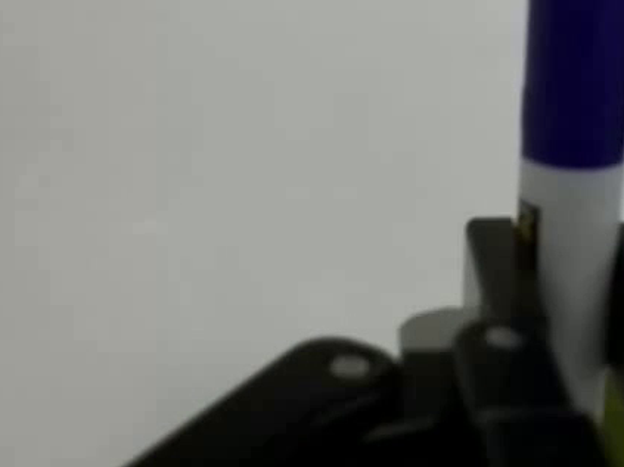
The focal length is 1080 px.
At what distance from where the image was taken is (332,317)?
277mm

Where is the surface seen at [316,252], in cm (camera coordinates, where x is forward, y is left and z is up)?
(28.0, -0.1, -0.5)

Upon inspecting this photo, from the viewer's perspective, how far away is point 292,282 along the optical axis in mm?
276

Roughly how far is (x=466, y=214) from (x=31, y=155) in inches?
4.50

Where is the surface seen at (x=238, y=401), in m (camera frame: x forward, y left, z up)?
(0.117, 0.008, -0.018)

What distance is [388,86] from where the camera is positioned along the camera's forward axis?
29.8 centimetres

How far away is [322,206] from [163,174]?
0.137ft

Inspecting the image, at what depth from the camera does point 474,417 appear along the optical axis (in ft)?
0.349

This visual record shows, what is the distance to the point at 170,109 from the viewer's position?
280 millimetres

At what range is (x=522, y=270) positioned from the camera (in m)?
0.151

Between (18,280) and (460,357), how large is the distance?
159mm

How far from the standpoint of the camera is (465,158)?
0.978 ft

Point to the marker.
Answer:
(577,148)

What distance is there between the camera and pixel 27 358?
25.6cm

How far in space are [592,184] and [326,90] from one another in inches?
5.83
